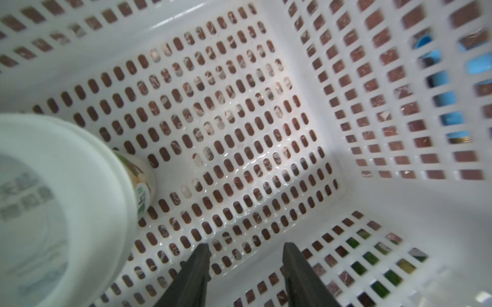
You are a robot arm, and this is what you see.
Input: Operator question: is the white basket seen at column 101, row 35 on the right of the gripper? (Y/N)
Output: N.
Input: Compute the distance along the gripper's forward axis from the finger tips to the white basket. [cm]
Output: 7.3 centimetres.
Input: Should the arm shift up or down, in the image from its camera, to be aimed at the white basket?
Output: Up.
